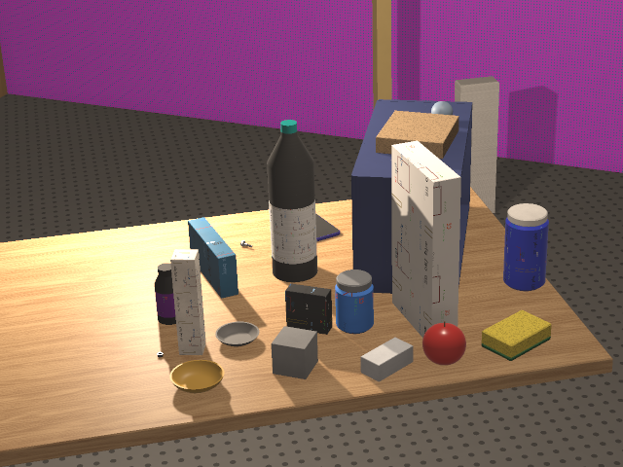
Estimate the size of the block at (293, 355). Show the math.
True size ≈ 8.1 cm
Opposite edges: (290, 376), (298, 328)
Apparent size = √((298 − 290)² + (376 − 328)²) = 49 px
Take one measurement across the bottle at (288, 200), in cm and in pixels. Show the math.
True size ≈ 8.6 cm
Opposite edges: (269, 201), (315, 200)
Apparent size = √((315 − 269)² + (201 − 200)²) = 46 px
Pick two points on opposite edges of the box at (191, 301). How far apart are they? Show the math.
True size ≈ 4.7 cm
Opposite edges: (175, 303), (202, 300)
Apparent size = √((202 − 175)² + (303 − 300)²) = 27 px
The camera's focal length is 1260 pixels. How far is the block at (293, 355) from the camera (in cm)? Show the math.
Distance = focal length × true size ÷ apparent size = 1260 × 8.1 ÷ 49 = 208.3 cm
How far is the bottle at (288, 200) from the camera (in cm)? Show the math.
Distance = focal length × true size ÷ apparent size = 1260 × 8.6 ÷ 46 = 235.6 cm
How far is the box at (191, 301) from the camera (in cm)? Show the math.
Distance = focal length × true size ÷ apparent size = 1260 × 4.7 ÷ 27 = 219.3 cm
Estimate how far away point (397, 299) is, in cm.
231.2
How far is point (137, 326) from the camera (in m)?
2.296
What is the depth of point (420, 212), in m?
2.134
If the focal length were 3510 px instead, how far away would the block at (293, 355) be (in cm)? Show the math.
Distance = focal length × true size ÷ apparent size = 3510 × 8.1 ÷ 49 = 580.2 cm
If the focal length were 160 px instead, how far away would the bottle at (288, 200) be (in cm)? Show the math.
Distance = focal length × true size ÷ apparent size = 160 × 8.6 ÷ 46 = 29.9 cm
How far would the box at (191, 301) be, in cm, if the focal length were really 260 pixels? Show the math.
Distance = focal length × true size ÷ apparent size = 260 × 4.7 ÷ 27 = 45.3 cm
